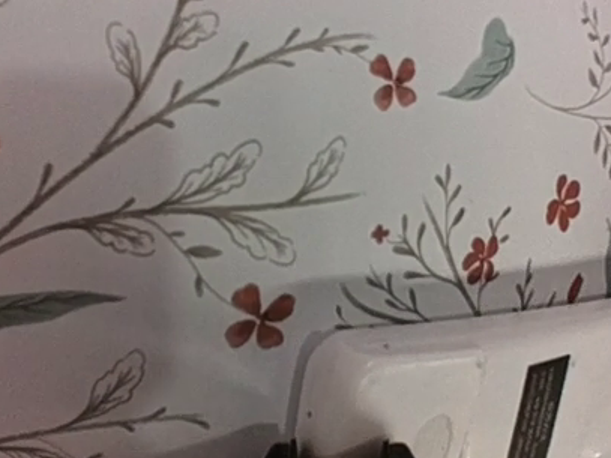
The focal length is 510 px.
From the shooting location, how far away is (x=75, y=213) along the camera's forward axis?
0.08m

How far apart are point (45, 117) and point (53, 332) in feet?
0.12

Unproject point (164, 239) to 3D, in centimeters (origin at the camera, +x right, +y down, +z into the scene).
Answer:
(-2.4, 0.2, 8.6)

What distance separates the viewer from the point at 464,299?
4.75 inches

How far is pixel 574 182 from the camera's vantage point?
134 mm

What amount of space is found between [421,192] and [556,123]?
51 mm

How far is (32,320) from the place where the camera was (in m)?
0.08

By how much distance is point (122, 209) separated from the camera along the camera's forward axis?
82 mm

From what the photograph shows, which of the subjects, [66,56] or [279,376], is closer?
[66,56]

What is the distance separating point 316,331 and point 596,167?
0.10m

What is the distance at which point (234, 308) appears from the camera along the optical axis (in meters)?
0.09

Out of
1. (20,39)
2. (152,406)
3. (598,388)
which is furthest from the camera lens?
(598,388)

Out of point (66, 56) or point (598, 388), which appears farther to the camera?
point (598, 388)

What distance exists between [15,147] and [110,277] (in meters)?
0.03

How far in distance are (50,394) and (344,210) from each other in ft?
0.22

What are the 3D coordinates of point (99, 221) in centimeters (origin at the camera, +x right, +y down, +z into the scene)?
(-3.4, -0.1, 8.1)

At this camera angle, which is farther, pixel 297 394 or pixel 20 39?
pixel 297 394

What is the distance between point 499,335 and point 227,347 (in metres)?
0.06

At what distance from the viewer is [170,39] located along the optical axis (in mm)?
81

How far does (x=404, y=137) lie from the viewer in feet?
0.34

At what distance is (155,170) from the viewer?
3.29 inches

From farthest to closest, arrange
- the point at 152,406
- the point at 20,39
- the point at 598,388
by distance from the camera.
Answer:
the point at 598,388, the point at 152,406, the point at 20,39

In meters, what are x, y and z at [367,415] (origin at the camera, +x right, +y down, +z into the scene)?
(0.011, 0.035, 0.090)
